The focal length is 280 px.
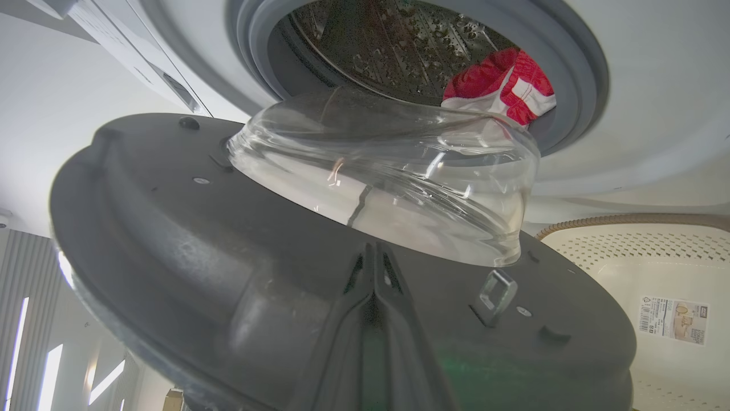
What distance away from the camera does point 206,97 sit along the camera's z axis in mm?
372

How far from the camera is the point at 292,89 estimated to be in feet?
1.067

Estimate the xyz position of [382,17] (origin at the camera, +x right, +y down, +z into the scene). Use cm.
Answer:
(3.2, -32.7, 47.9)

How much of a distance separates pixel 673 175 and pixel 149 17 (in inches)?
17.90

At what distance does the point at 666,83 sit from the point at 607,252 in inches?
15.41

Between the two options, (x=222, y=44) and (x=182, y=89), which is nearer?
(x=222, y=44)

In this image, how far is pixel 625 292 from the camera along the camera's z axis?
16.60 inches

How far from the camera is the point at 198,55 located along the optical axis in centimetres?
28.0

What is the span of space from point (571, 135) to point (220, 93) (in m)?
0.384

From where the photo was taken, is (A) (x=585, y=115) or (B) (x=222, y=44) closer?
(A) (x=585, y=115)

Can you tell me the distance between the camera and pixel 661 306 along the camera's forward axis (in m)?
0.374

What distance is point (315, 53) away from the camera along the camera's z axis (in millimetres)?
351

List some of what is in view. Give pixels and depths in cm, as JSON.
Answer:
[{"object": "washing machine", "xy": [656, 86], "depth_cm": 15.9}]

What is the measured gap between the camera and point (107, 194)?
0.402 ft

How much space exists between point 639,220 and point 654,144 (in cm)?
17.4

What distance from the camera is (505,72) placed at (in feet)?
1.173

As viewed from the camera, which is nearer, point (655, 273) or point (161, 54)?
point (161, 54)

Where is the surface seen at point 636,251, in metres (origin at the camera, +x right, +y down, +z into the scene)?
(0.414, 0.070, 0.410)
